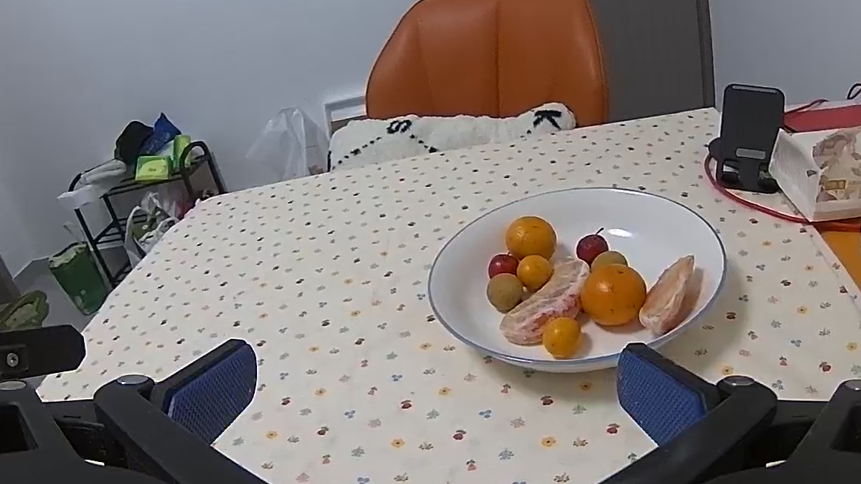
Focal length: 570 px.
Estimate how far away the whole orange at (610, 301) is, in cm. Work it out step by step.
Real span ~ 4.1 cm
Edge pixels: (601, 325), (625, 266)
Apparent span = sqrt((625 - 601)**2 + (325 - 266)**2) = 64 px
Distance = focal length * real span / apparent span = 570 * 4.1 / 64 = 36.5 cm
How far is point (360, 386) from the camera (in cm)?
36.7
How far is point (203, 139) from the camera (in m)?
2.049
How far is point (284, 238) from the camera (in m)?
0.594
